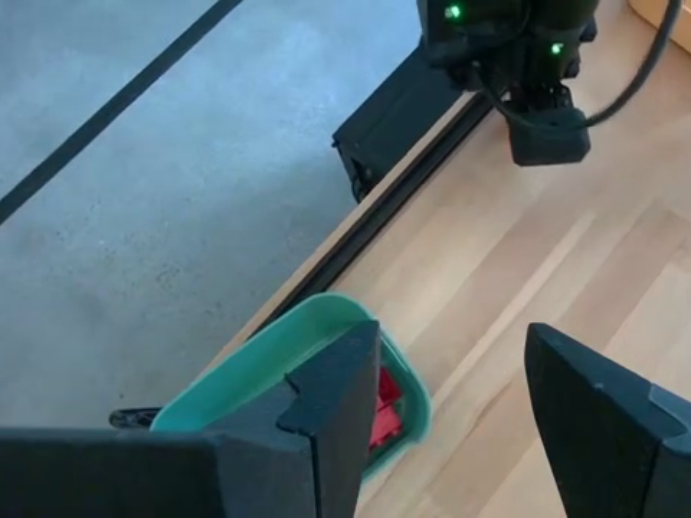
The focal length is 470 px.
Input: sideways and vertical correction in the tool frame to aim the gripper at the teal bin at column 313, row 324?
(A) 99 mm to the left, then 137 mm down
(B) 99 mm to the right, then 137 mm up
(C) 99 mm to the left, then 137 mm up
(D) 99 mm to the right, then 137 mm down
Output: (A) 99 mm to the left, then 137 mm down
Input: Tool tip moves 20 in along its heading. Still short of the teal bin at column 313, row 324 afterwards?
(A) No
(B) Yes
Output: (A) No
